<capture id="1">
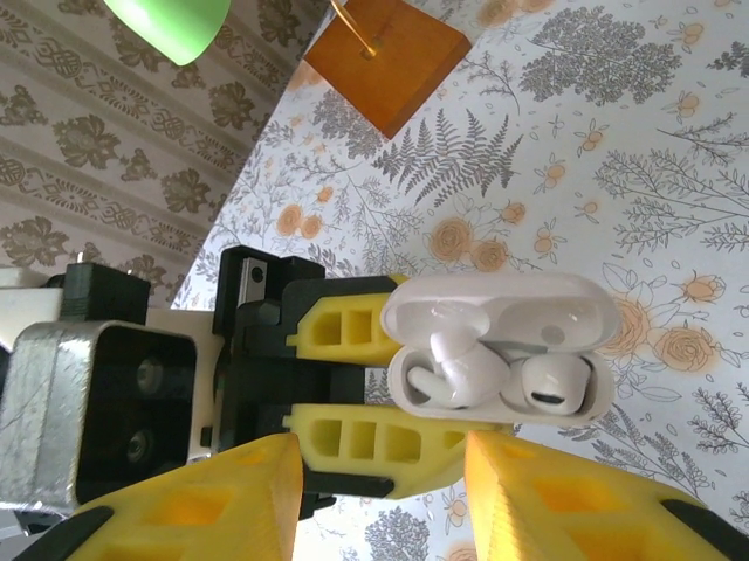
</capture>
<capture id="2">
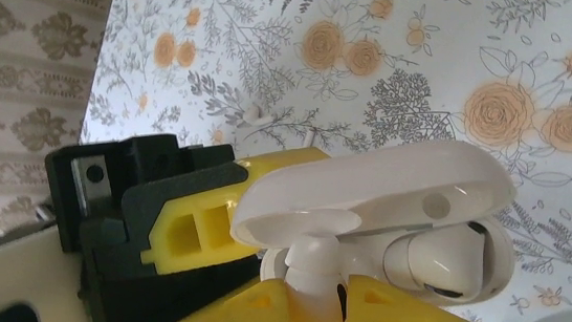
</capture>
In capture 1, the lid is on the right.
